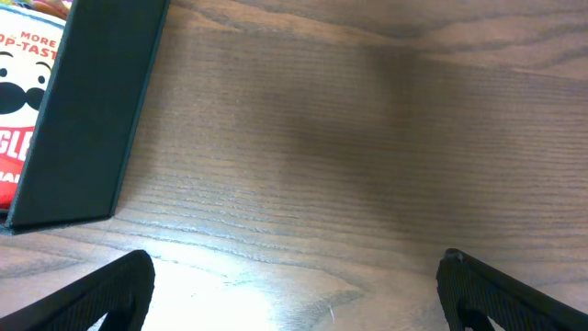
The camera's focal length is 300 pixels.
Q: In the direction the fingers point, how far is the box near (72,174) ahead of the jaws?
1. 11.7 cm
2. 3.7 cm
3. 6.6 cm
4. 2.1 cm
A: 3
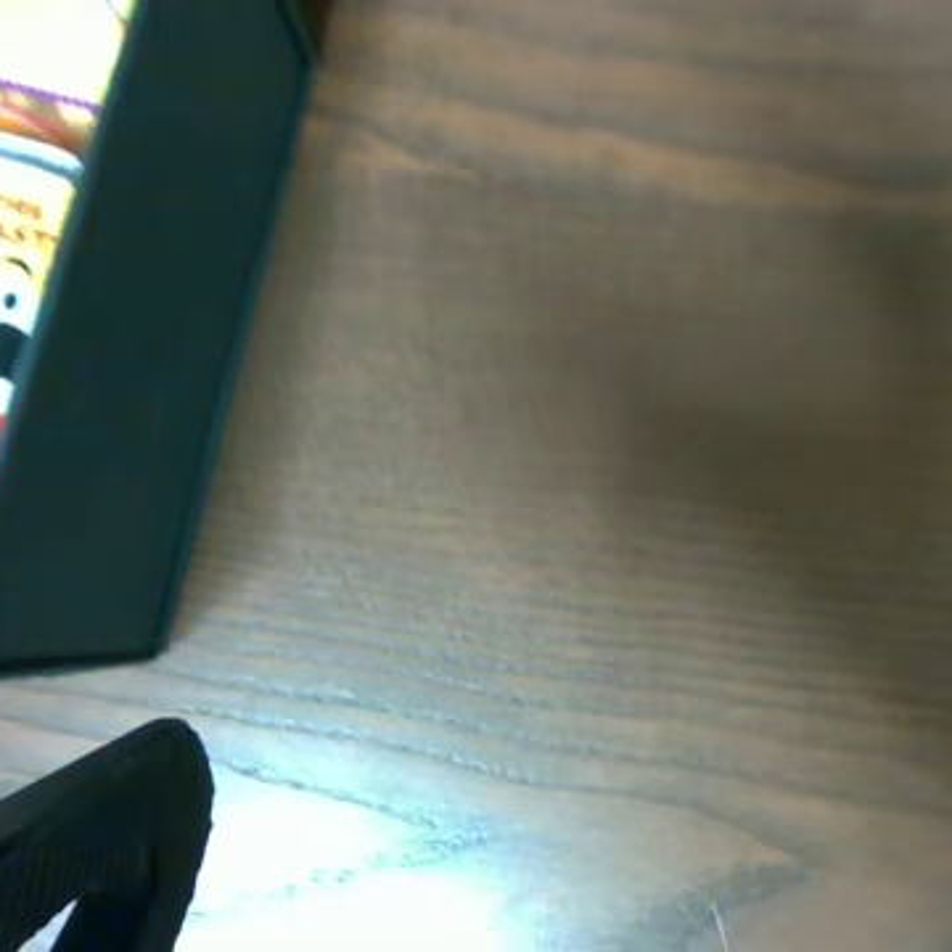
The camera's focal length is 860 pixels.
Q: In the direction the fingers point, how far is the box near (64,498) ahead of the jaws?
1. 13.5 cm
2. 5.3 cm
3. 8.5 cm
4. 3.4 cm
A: 3
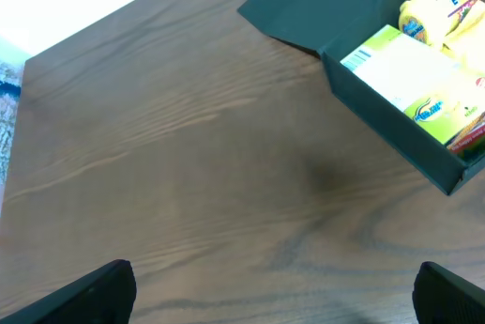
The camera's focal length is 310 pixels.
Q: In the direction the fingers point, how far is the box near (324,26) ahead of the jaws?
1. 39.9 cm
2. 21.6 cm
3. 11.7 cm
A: 1
